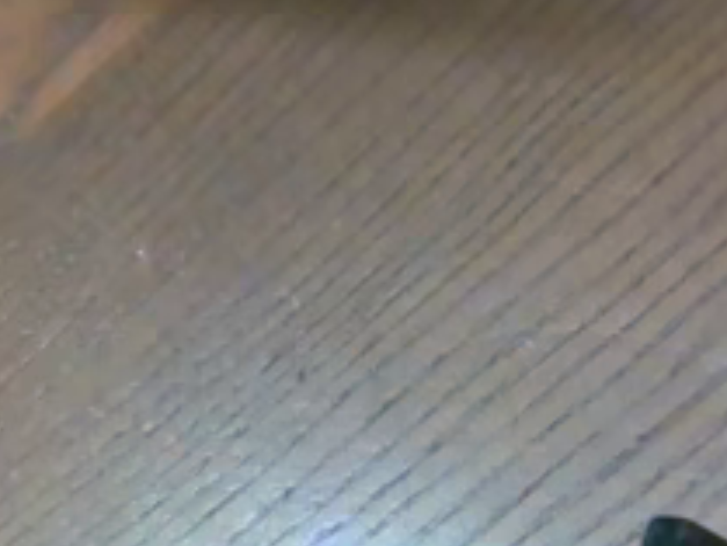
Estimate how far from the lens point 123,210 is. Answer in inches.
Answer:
8.1
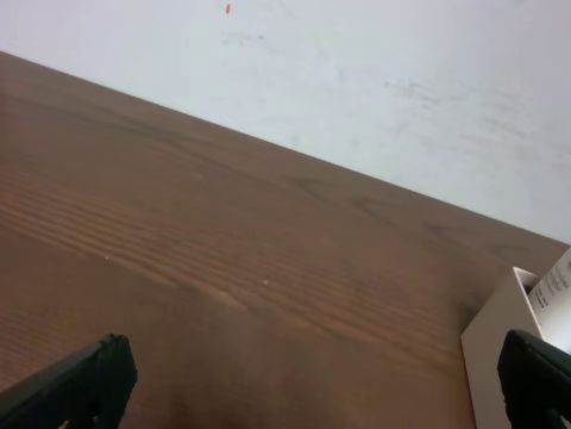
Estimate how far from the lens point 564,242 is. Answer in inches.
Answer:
23.9
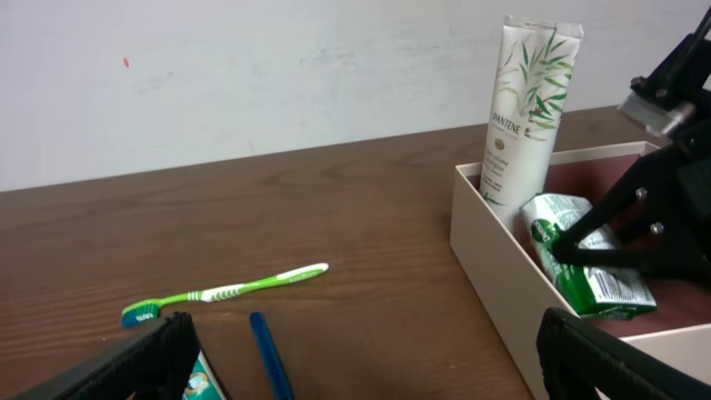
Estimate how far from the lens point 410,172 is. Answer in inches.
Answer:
20.2
